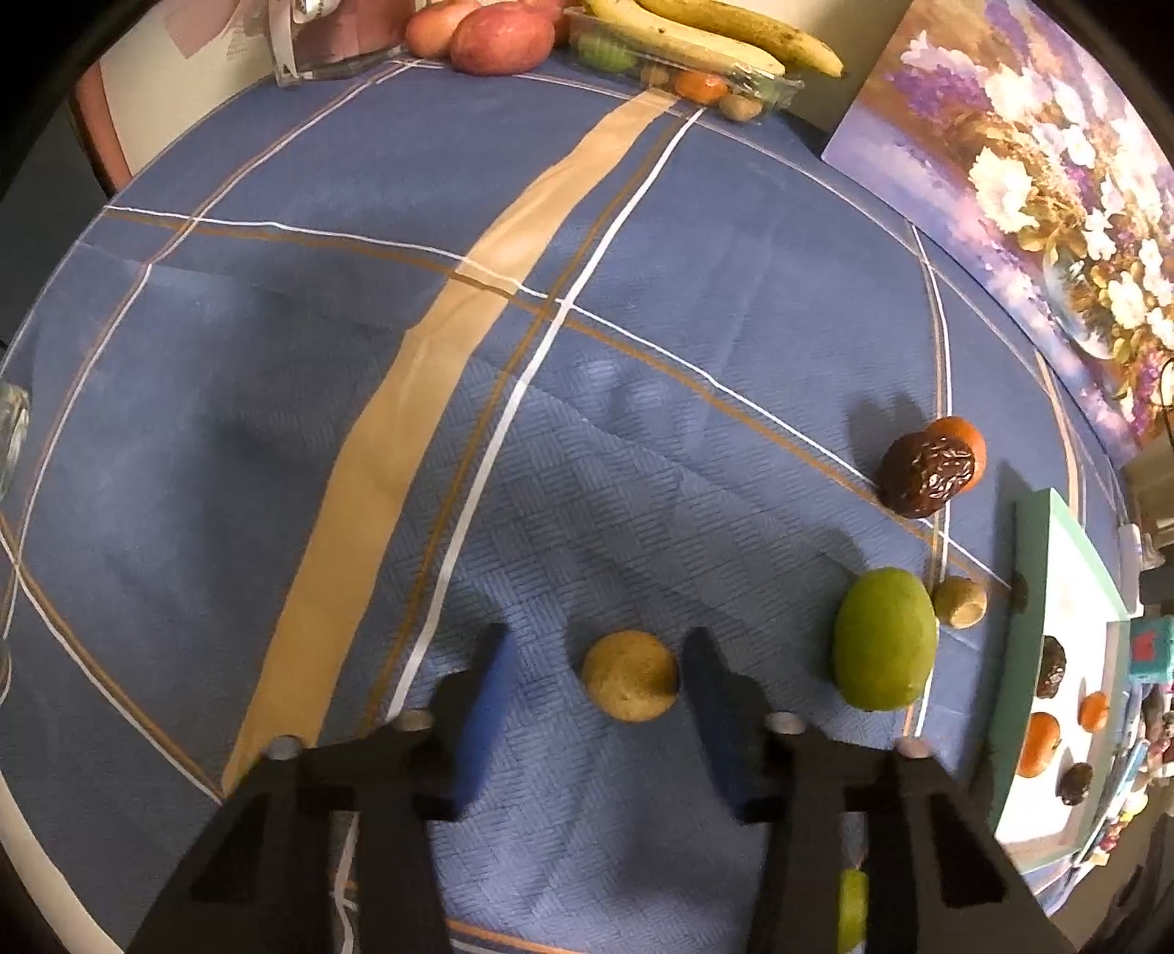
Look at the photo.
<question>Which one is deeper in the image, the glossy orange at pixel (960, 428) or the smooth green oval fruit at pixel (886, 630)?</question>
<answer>It would be the glossy orange.</answer>
